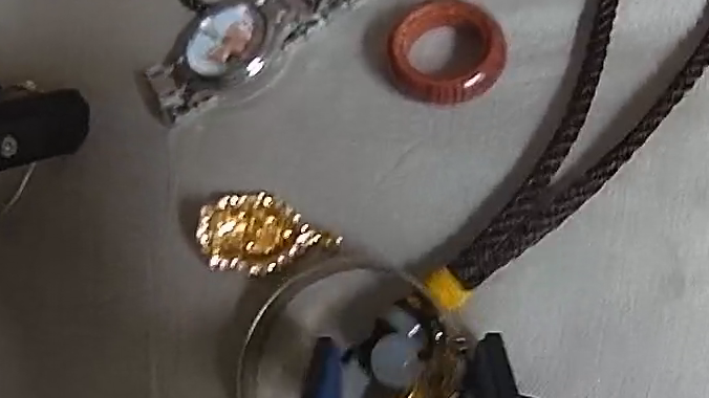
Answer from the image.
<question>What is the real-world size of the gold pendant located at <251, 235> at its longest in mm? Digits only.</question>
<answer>33</answer>
